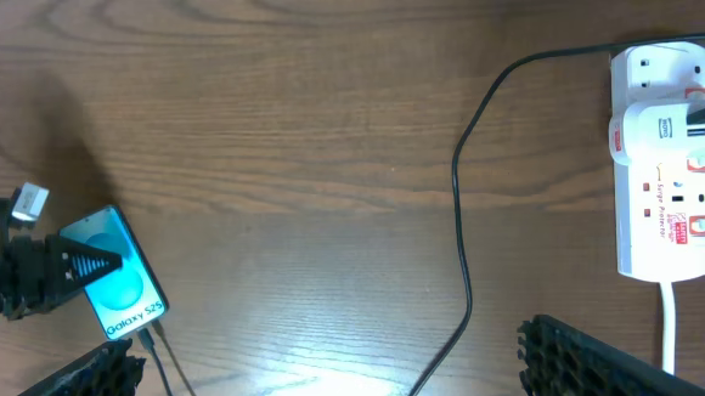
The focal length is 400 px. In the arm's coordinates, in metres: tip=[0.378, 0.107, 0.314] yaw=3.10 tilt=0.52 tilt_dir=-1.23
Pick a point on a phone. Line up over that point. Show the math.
Phone: pixel (125, 295)
Spot straight below the gripper: (378, 266)
Gap right in the image ≈ -0.289 m
Gap up in the image ≈ -0.041 m
Image right, in the arm's axes = (cos(yaw), sin(yaw)) = (cos(3.10), sin(3.10)) = (-0.999, 0.042)
Image up, in the arm's axes = (-sin(yaw), cos(yaw)) = (-0.042, -0.999)
Move = gap right × image right + gap up × image up = -0.289 × (-0.999, 0.042) + (-0.041) × (-0.042, -0.999) = (0.290, 0.029) m
New position = tip + move = (0.378, 0.107) + (0.290, 0.029) = (0.668, 0.136) m
Distance to move = √(0.290² + 0.029²) = 0.291 m
Lined up already (within 0.02 m)? 0.291 ≥ 0.02, so no
